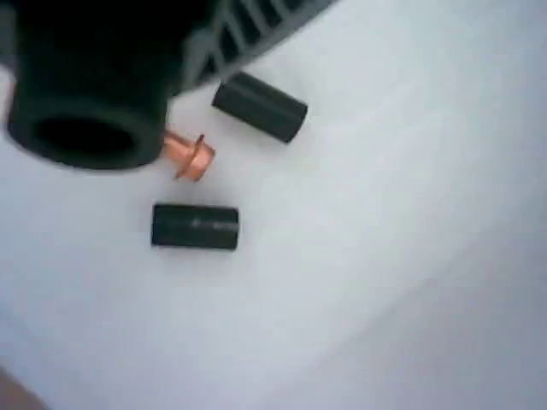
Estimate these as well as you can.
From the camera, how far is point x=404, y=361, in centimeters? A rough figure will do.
Approximately 30cm.
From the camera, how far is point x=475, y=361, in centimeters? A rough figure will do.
Approximately 30cm.
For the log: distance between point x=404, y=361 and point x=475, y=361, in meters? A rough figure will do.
Somewhere around 0.06m.
